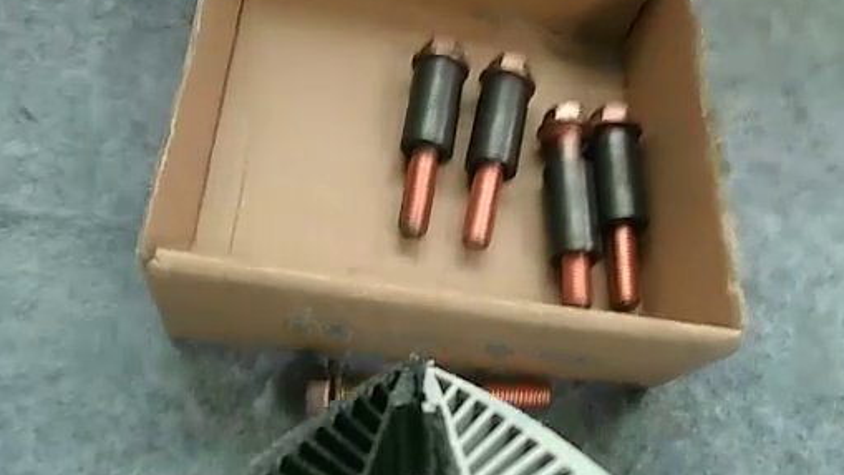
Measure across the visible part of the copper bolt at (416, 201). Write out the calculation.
True size ≈ 3.1 cm
Edge pixels: (411, 238), (425, 148)
Size in the image = √((425 − 411)² + (238 − 148)²) = 91 px
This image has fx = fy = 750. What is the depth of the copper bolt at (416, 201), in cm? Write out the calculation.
Distance = focal length × true size / size in the image = 750 × 3.1 / 91 = 25.5 cm
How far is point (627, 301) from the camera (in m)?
0.241
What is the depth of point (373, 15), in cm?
27.6
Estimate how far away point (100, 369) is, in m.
0.205
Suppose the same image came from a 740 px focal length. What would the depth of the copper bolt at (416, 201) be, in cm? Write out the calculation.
Distance = focal length × true size / size in the image = 740 × 3.1 / 91 = 25.2 cm
